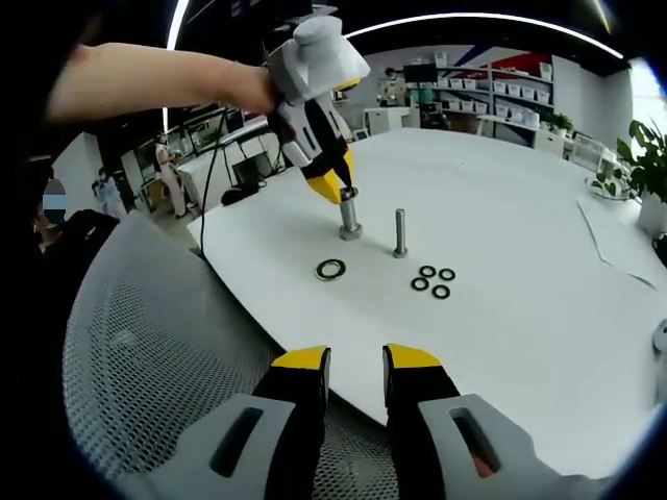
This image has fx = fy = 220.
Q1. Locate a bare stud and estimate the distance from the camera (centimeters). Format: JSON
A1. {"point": [400, 231], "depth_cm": 23.8}

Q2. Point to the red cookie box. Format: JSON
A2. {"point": null}

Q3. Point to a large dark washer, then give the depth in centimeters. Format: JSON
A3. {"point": [331, 270], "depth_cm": 25.7}

